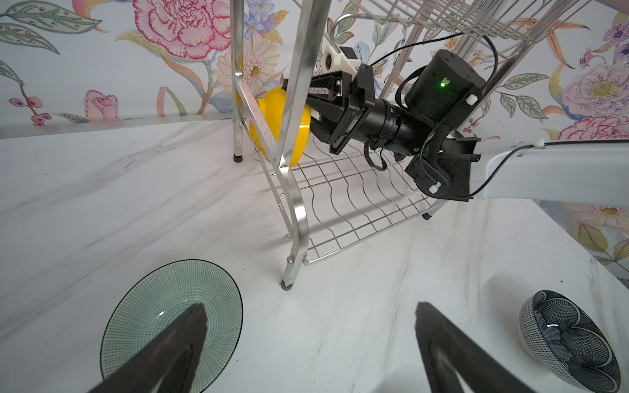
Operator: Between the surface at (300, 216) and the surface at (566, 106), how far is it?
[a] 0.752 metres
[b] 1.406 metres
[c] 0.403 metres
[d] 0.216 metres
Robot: a
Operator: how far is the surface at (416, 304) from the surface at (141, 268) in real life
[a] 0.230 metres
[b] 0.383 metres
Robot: b
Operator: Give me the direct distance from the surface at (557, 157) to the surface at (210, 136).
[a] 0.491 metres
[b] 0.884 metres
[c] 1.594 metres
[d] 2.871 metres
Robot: a
